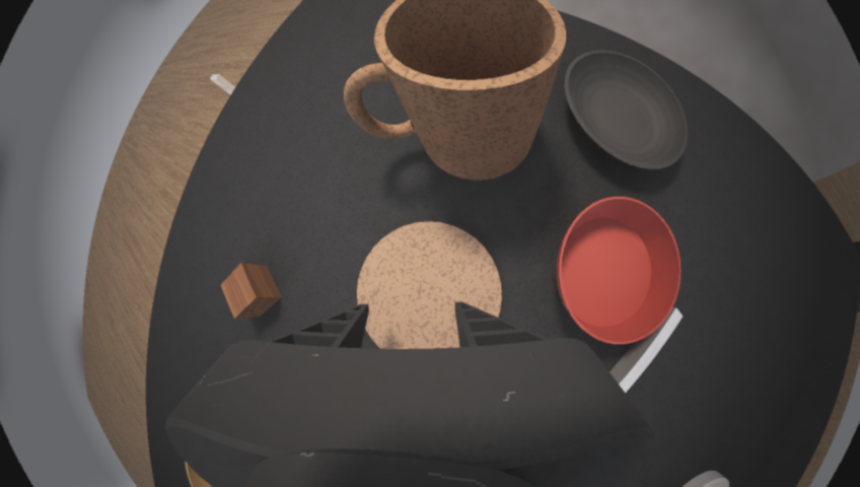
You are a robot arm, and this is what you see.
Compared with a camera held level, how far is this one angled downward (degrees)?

77

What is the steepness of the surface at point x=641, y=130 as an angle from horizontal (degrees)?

0

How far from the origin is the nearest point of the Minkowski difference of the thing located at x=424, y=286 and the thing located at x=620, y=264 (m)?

0.036

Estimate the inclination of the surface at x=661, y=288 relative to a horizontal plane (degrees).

77

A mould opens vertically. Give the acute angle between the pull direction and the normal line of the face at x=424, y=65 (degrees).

89

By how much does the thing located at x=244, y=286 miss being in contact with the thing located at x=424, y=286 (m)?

0.072

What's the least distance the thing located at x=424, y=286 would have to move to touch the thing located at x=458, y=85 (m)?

0.035

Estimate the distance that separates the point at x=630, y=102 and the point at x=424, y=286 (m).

0.225

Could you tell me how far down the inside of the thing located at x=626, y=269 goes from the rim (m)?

0.028

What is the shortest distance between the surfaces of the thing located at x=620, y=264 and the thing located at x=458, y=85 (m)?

0.052

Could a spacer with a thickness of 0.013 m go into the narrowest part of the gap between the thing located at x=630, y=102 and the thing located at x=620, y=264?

yes

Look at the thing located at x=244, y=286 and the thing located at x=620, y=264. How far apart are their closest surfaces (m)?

0.203

